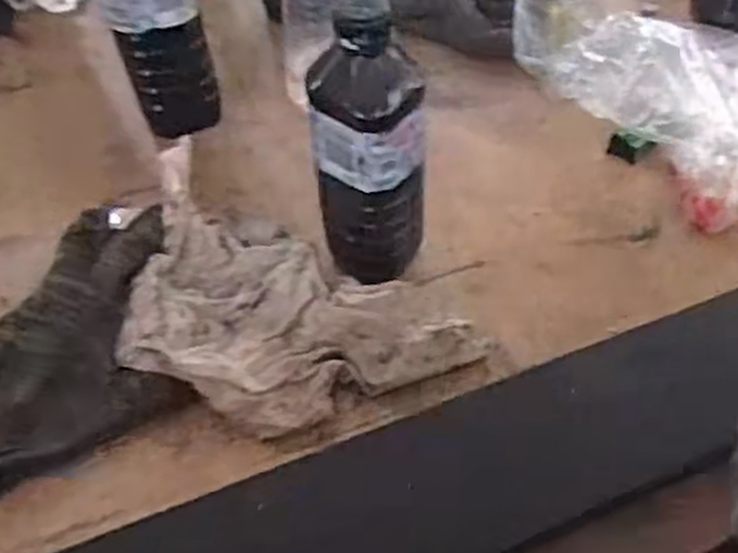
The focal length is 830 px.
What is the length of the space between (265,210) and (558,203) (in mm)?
220

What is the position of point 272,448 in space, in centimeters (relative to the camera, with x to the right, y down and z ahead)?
(-5.5, 10.3, 52.3)

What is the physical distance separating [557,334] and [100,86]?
0.422 meters

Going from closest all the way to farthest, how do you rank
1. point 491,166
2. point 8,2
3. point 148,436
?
point 148,436 < point 491,166 < point 8,2

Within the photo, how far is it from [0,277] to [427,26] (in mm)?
392

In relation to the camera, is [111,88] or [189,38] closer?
[189,38]

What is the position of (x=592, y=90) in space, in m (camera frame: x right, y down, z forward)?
(0.180, -0.151, 0.653)

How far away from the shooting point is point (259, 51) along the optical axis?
0.760m

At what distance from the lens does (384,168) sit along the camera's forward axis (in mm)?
497

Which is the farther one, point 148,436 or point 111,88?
point 111,88

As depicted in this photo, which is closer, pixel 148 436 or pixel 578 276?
pixel 148 436

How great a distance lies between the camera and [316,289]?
1.792 feet

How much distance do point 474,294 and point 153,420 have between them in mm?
217

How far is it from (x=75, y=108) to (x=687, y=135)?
1.560ft

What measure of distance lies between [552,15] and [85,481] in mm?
488

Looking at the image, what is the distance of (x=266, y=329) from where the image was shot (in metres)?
0.547

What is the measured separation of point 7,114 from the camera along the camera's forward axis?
714mm

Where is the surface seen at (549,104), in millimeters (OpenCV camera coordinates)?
(153, -146, 694)

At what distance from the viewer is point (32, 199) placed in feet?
2.156

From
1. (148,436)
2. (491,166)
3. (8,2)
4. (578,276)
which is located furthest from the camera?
(8,2)

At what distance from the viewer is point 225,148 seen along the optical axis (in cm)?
67.3

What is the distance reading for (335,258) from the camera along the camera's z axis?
1.990 ft

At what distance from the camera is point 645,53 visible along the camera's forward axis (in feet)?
2.059
